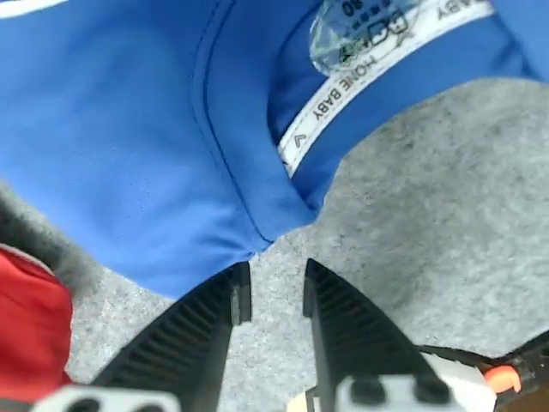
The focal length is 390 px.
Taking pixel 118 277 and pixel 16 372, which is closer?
pixel 16 372

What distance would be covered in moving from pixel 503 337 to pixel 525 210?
0.261ft

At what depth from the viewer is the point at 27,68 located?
5.20 inches

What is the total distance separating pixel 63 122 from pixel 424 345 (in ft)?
0.673

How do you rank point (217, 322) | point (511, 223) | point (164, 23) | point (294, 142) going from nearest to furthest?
point (217, 322)
point (164, 23)
point (294, 142)
point (511, 223)

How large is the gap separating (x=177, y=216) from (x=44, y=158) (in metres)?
0.055

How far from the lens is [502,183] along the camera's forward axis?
0.174 meters

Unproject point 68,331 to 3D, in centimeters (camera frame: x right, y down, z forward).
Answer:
(-8.9, 5.4, 16.9)

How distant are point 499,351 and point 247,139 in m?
0.189

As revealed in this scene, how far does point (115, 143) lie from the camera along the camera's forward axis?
141 millimetres

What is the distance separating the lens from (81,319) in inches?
7.66

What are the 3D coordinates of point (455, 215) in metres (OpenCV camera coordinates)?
(0.084, 0.004, 0.180)

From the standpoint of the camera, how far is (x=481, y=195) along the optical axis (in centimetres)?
17.6

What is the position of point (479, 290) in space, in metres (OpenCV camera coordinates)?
(0.106, 0.043, 0.200)

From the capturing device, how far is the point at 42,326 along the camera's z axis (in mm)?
157

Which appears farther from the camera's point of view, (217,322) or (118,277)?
(118,277)

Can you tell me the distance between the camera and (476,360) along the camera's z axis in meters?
0.222

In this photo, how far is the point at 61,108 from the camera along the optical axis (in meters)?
0.136

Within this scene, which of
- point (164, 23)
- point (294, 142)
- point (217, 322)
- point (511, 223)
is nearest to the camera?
point (217, 322)

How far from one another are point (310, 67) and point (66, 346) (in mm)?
153

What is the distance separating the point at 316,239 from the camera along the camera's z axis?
0.595 feet

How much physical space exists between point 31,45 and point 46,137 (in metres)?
0.033
